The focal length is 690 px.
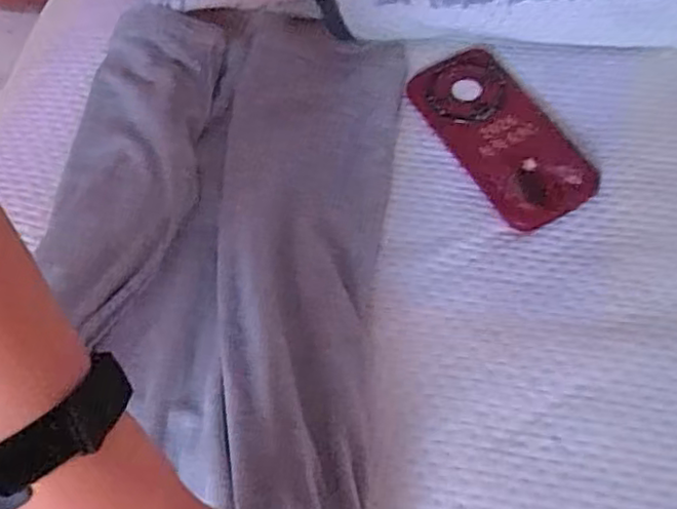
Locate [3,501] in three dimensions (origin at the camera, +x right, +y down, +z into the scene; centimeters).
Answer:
(-12.3, 9.1, 25.2)

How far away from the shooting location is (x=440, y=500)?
1.358ft

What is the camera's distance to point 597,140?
1.812 ft

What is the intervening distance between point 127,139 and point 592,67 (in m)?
0.390

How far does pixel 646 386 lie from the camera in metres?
0.443

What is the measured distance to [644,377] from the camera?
446mm

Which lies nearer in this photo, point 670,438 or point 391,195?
point 670,438

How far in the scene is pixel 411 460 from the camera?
0.427 meters

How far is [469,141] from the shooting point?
0.554 metres

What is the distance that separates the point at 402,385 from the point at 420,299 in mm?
67

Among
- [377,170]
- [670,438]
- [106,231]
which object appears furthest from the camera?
[377,170]

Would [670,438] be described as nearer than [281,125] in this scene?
Yes

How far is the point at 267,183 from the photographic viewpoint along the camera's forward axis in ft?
1.725

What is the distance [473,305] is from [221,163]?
219mm

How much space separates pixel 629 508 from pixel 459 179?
0.263 m

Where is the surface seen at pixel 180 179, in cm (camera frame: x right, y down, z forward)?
(-12.0, -5.7, 52.2)

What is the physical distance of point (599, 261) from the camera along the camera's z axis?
49.8 cm

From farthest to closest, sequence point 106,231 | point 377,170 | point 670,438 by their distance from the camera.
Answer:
1. point 377,170
2. point 106,231
3. point 670,438

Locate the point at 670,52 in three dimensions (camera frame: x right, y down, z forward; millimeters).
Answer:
(277, -168, 573)

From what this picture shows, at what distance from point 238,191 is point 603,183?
28.1 cm

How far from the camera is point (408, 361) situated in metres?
0.463

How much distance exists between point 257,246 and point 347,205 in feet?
0.251

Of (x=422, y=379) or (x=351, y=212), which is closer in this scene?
(x=422, y=379)
